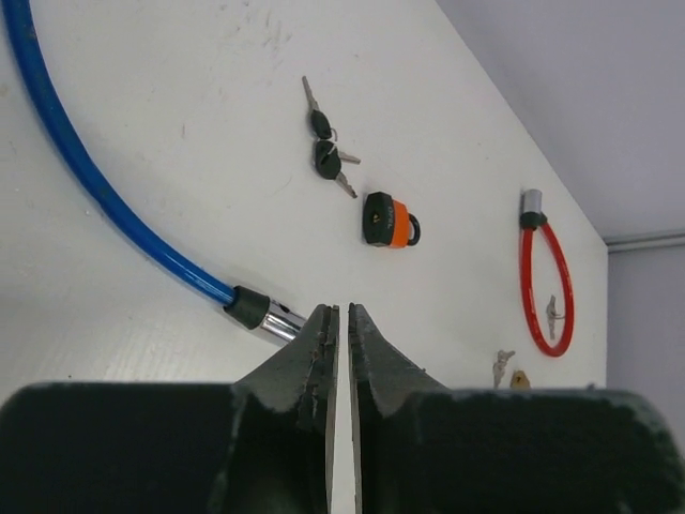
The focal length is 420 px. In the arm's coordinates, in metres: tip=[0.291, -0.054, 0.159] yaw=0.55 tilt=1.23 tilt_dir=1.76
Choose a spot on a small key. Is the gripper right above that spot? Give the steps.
Small key: at (326, 160)
Spot straight below the gripper: (177, 325)
Error right in the picture: about 0.104 m
Error up in the picture: about 0.136 m
Picture right, in the arm's axes = (cos(yaw), sin(yaw)) = (cos(0.55), sin(0.55)) = (0.853, 0.523)
Picture up, in the arm's axes = (-sin(yaw), cos(yaw)) = (-0.523, 0.853)
Move = error right * picture right + error up * picture up = 0.104 * (0.853, 0.523) + 0.136 * (-0.523, 0.853) = (0.018, 0.170) m
Target = tip + move = (0.291, -0.054) + (0.018, 0.170) = (0.309, 0.116) m
Length of the move = sqrt(0.018^2 + 0.170^2) = 0.171 m
Lined up (within 0.02 m)? 0.171 >= 0.02, so no
